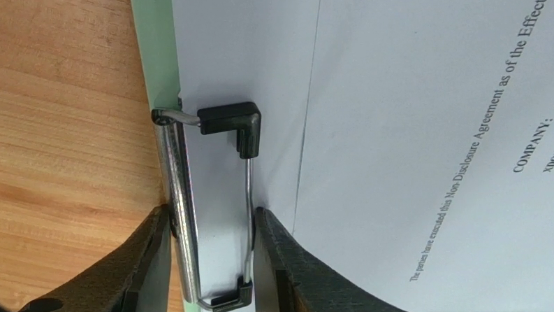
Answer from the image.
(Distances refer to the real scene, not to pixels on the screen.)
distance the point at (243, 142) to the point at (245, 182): 0.7 in.
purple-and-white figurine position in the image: Purple-and-white figurine not visible.
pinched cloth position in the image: Can't see any pinched cloth.
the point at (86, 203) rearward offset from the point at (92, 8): 1.7 in.
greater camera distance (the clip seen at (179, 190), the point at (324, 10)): The clip seen at (179, 190).
